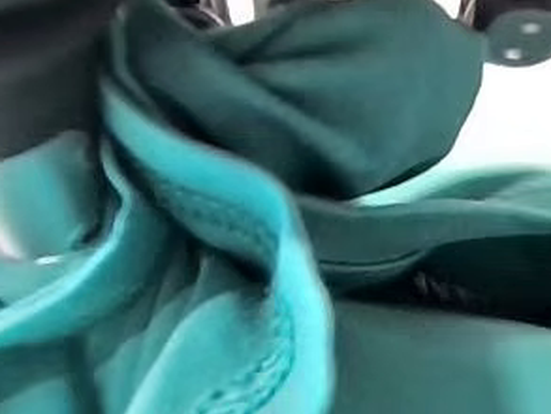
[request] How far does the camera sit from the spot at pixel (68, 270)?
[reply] 11.2 cm
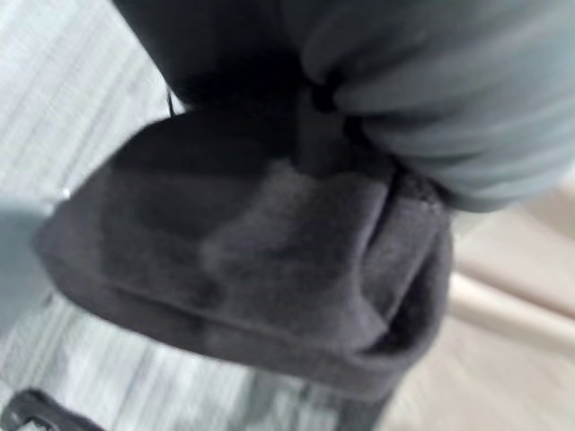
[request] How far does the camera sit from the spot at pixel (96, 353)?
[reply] 56.8 cm
